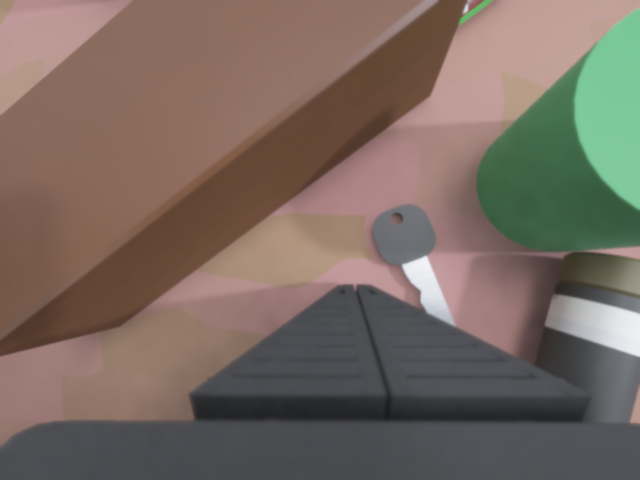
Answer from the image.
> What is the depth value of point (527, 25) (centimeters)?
8.9 cm.
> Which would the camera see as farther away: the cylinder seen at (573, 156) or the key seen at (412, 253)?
The key.
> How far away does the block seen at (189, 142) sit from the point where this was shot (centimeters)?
5.8 cm.
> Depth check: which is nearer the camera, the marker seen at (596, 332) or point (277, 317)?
The marker seen at (596, 332).
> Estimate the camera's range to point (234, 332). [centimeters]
9.6 cm.
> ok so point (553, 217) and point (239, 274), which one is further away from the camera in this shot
Point (239, 274).
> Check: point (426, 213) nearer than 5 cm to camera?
No.
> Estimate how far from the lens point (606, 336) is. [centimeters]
6.2 cm.
